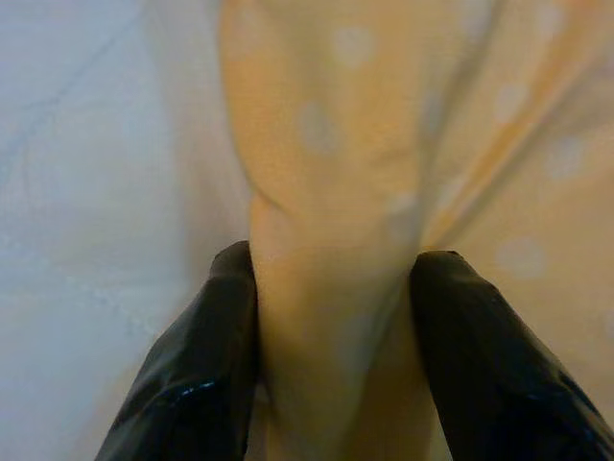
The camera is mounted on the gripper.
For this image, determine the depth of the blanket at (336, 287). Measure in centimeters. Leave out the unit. 7.6
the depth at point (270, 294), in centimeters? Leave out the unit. 7.7
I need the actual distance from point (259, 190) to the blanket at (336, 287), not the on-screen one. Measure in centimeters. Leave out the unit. 2.5
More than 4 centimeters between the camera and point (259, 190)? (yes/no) yes
